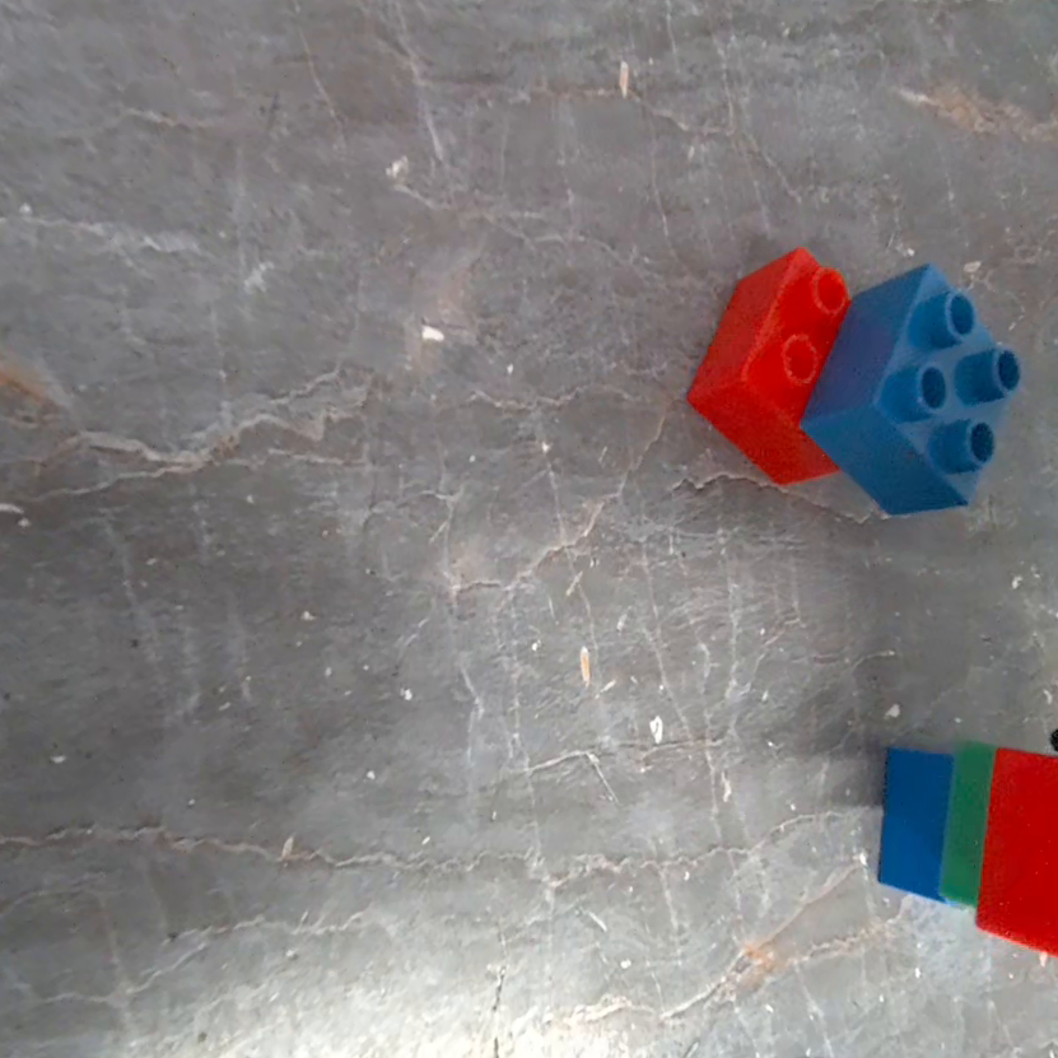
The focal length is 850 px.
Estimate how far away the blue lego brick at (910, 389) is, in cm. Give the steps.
Real size ≈ 3.5 cm
Edge pixels: (829, 355), (1001, 428)
Apparent size = sqrt((1001 - 829)^2 + (428 - 355)^2) = 187 px
Depth = focal length * real size / apparent size = 850 * 3.5 / 187 = 15.9 cm
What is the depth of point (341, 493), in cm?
15.0
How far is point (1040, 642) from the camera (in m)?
0.239
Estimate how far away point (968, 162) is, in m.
0.226
